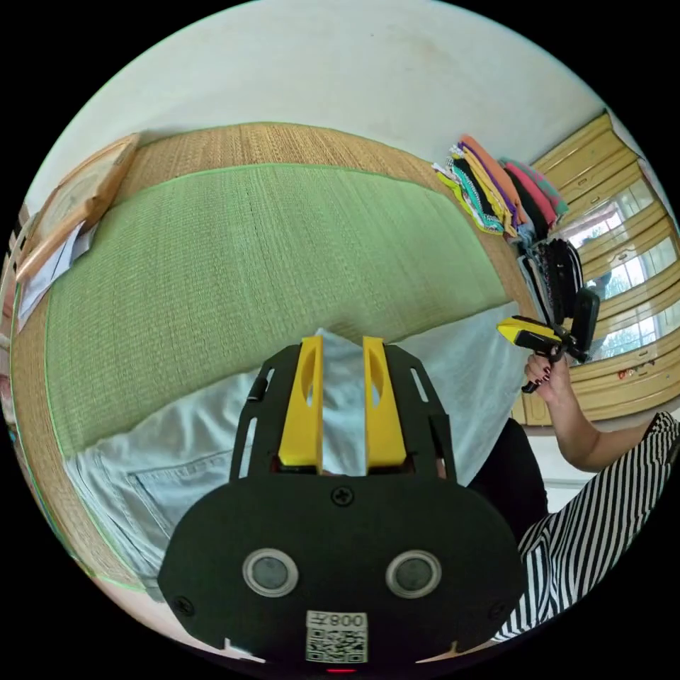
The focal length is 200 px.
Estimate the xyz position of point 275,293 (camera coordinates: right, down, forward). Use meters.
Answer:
(-0.069, -0.055, 0.196)

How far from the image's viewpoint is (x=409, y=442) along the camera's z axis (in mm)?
66

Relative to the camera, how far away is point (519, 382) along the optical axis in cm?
33.6

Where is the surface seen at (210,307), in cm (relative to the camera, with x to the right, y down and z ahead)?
(-12.9, -3.8, 16.7)

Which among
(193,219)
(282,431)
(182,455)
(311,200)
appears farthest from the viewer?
(311,200)

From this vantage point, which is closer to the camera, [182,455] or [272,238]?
[182,455]

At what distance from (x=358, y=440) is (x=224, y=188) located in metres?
0.361

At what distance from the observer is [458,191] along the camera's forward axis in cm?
44.2

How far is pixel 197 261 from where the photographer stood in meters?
0.168

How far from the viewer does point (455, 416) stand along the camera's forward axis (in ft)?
0.769

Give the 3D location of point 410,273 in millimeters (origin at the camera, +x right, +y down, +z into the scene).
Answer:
(100, -108, 274)

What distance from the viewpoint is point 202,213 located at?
0.177 metres

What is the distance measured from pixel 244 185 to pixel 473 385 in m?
0.444

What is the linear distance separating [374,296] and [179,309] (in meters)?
0.217

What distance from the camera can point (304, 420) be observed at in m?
0.074

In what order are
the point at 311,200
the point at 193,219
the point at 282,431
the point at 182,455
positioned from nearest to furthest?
the point at 282,431 < the point at 182,455 < the point at 193,219 < the point at 311,200

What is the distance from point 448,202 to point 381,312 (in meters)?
0.458

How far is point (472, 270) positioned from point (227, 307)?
0.448 meters

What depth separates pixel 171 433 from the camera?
12.0cm

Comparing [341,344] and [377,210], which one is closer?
[341,344]

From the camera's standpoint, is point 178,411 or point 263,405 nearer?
point 263,405

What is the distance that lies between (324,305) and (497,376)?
0.327 metres

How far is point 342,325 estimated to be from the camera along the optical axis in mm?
215
